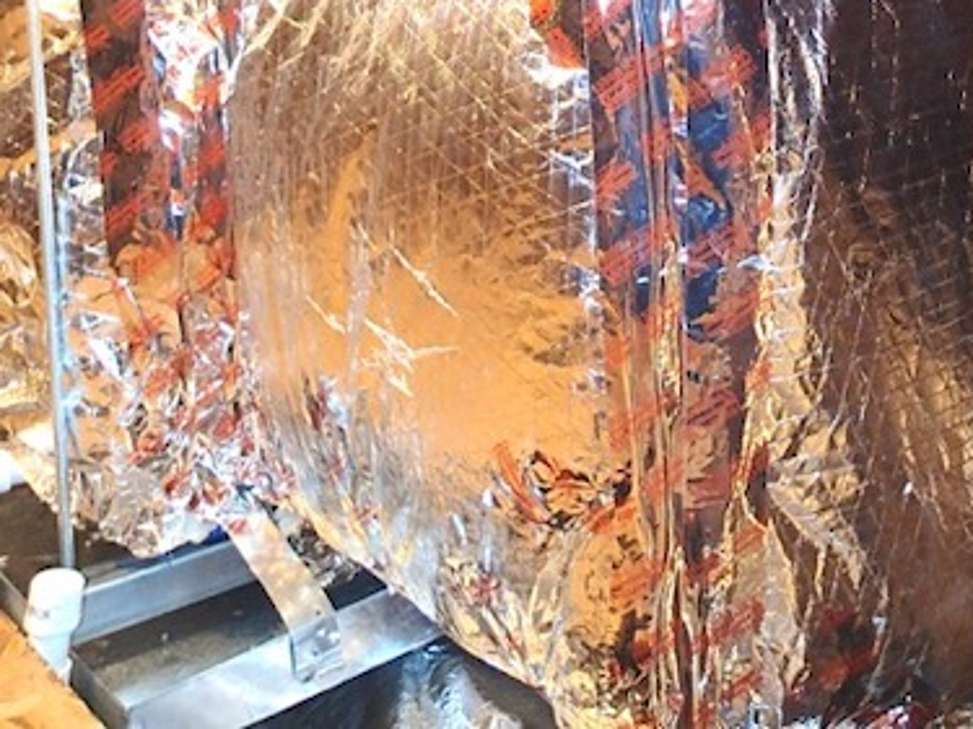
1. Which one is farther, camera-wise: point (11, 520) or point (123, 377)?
That would be point (11, 520).
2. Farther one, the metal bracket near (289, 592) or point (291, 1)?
I'd go with the metal bracket near (289, 592).
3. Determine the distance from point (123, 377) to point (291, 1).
The distance is about 1 ft.
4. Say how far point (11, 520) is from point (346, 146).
Straight line: 2 ft.
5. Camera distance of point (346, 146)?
4 ft from the camera.
